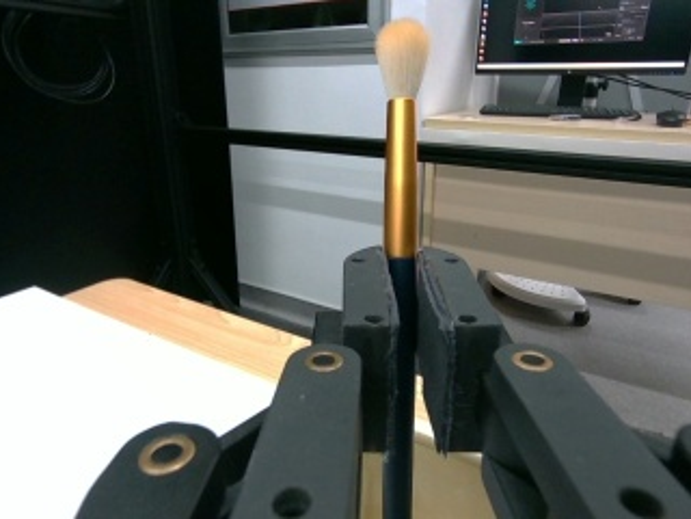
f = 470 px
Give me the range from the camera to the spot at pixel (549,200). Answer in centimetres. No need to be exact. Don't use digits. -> One hundred nineteen centimetres.
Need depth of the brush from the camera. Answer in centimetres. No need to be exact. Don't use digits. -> Nine centimetres.
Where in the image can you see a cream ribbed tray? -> Cream ribbed tray not found.
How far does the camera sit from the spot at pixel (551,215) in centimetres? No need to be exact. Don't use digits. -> One hundred twenty centimetres.
